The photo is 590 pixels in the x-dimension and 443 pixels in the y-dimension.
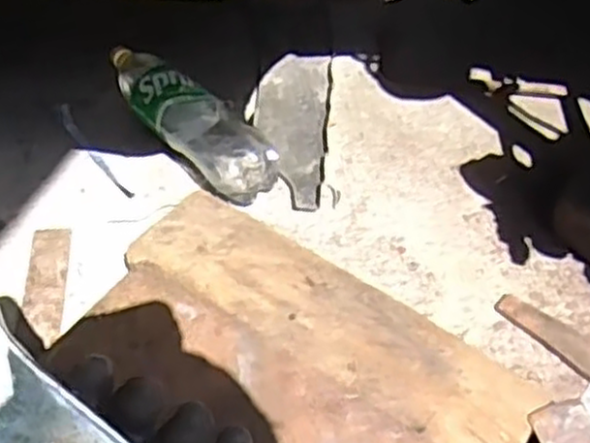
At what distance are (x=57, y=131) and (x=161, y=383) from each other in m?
0.652

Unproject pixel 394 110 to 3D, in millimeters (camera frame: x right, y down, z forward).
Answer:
(145, -161, 1116)

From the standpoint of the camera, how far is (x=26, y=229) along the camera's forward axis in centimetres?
100.8

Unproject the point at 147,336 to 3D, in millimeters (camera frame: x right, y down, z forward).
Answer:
(-116, 91, 608)

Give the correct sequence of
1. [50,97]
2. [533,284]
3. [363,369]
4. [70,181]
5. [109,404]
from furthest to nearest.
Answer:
[50,97] → [70,181] → [533,284] → [363,369] → [109,404]

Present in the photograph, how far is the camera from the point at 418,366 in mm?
816

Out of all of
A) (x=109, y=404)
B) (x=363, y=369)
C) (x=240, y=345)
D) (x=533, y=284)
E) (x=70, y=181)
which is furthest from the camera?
(x=70, y=181)

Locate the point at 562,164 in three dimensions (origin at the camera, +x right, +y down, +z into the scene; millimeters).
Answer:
(354, -76, 1022)

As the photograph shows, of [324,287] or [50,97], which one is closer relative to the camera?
[324,287]

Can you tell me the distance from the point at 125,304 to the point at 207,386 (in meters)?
0.105

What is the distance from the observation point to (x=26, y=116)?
1160 mm

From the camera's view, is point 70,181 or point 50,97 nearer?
point 70,181

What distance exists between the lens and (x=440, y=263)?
943 mm

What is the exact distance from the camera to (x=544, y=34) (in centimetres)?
131.0

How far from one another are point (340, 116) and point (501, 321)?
0.379 m

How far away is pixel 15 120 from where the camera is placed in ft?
3.793

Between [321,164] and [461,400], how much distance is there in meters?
0.385

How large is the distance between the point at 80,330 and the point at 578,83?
2.999 ft

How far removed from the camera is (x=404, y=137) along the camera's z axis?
1.082m

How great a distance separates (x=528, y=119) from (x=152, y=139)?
1.761ft

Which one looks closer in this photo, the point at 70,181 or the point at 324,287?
the point at 324,287

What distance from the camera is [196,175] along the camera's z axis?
3.345ft

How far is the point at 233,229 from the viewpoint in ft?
3.101
